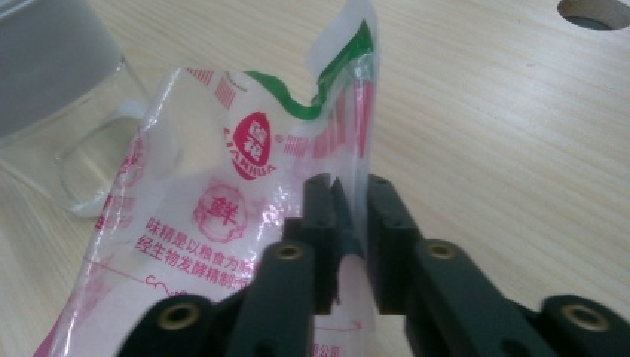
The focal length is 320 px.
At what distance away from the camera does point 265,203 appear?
16.0 centimetres

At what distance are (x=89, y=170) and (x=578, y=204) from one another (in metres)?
0.246

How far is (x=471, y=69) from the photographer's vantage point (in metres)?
0.221

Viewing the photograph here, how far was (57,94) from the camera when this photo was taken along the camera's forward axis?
127 millimetres

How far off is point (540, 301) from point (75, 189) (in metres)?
0.226

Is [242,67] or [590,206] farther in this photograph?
[242,67]

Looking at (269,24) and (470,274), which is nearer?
(470,274)

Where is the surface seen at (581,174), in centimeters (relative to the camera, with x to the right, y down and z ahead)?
(14.1, -0.2, 16.9)

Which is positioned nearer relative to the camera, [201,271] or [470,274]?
[470,274]

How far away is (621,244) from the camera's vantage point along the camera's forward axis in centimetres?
14.8

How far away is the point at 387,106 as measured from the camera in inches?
8.21

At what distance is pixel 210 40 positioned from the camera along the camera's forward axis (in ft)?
0.881

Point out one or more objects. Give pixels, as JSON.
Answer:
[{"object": "bag", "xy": [238, 179]}]

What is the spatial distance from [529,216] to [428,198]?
0.160 feet

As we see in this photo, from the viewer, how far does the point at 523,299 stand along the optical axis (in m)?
0.139

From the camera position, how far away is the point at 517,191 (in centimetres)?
16.7

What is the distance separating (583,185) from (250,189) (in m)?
0.171

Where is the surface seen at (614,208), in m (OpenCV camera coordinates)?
(0.147, 0.015, 0.157)
